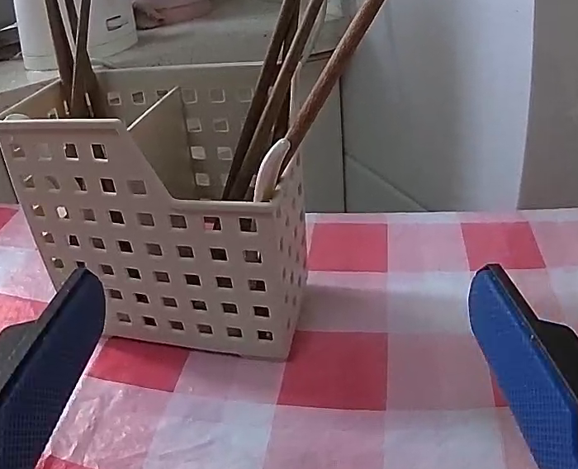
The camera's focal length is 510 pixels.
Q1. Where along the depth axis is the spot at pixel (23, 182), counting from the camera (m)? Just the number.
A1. 0.241

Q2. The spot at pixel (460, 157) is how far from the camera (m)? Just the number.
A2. 0.508

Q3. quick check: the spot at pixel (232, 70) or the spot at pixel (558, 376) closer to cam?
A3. spot at pixel (558, 376)

